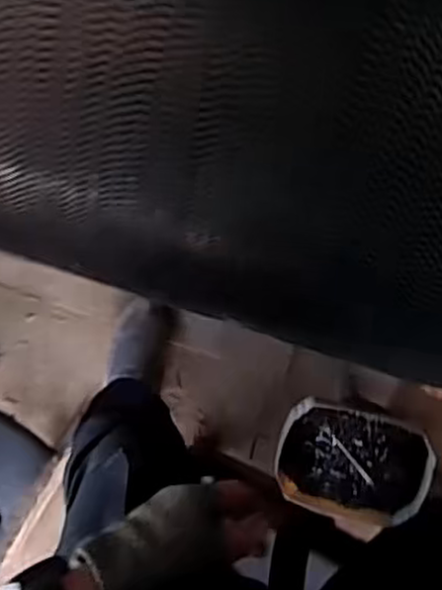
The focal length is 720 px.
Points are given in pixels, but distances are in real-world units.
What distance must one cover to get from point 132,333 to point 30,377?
224mm

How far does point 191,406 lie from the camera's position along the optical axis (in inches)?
51.55

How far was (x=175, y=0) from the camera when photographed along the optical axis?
521 millimetres

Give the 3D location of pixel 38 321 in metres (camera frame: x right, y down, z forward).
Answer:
(-0.328, 0.047, 1.321)

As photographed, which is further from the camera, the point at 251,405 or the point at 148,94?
the point at 251,405

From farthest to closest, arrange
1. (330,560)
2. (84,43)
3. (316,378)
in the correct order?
(316,378)
(330,560)
(84,43)

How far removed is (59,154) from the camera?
609 mm

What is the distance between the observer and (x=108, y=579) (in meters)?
0.472

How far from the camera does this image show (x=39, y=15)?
538mm

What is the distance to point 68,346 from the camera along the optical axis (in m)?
1.319

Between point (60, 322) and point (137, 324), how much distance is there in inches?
6.39

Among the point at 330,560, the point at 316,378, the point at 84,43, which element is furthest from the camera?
the point at 316,378

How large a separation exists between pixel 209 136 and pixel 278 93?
100mm

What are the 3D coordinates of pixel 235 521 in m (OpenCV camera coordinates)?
(0.011, 0.164, 0.528)

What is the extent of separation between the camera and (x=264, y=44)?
610 mm

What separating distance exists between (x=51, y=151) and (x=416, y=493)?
59.6 centimetres

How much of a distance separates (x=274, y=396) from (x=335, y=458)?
42.0 cm

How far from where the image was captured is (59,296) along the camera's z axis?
4.301ft

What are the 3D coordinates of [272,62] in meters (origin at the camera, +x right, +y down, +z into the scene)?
(0.044, -0.199, 0.612)

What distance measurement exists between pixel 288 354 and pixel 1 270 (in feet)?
1.761

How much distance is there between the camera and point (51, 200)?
2.140ft

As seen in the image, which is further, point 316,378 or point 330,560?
point 316,378
